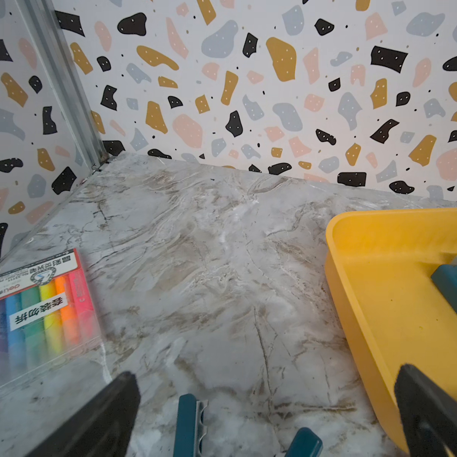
Q: How far are the fingers' ends from the highlighter packet seen at (41, 329)? (Unit: m)
A: 0.27
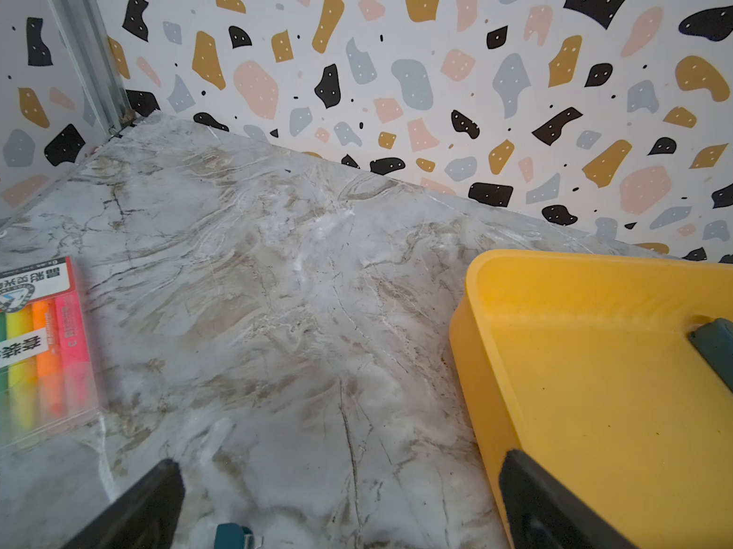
Q: How far are the fingers' ends from the rainbow highlighter packet seen at (3, 379)? (Unit: m)
A: 0.23
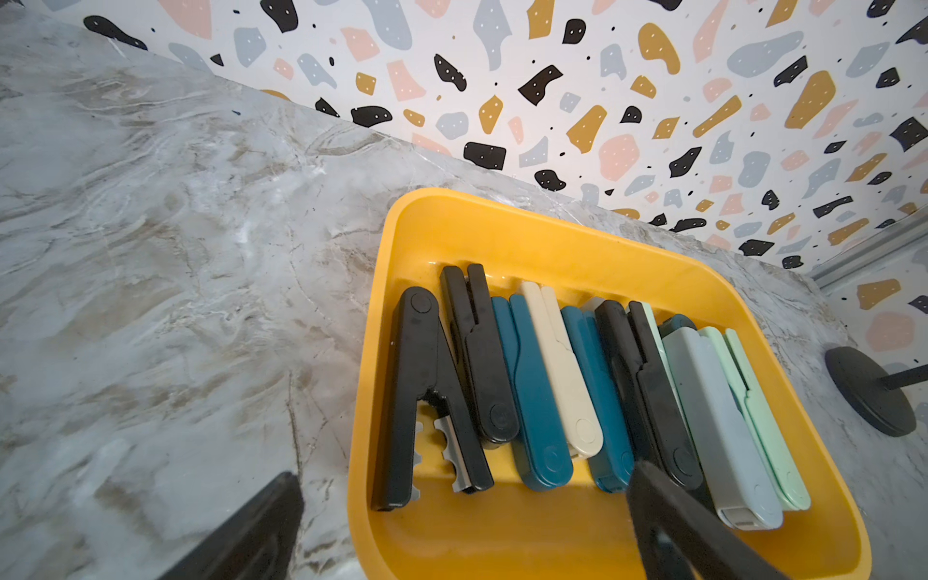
Q: How far are the fingers' ends from the yellow box seen at (504, 532)? (Unit: m)
A: 0.15
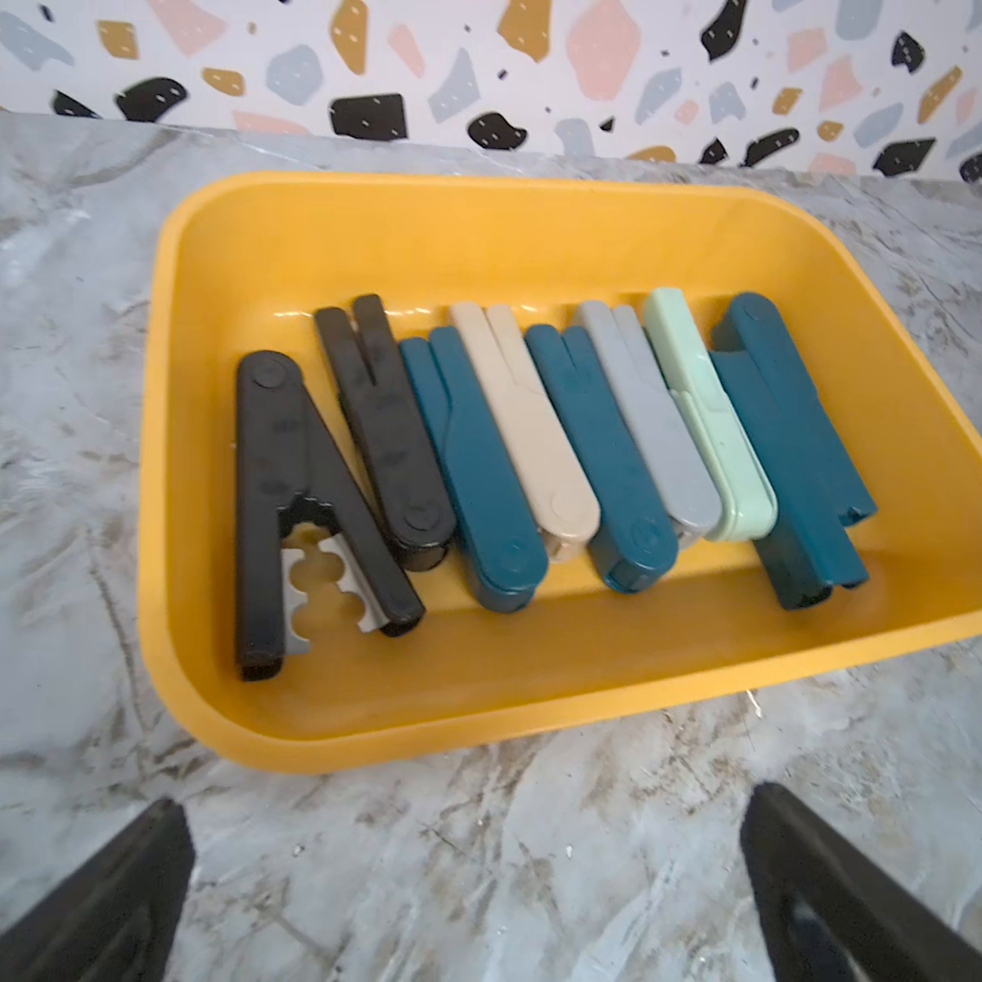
Q: How far are the fingers' ends from the yellow box seen at (277, 247)? (Unit: m)
A: 0.26
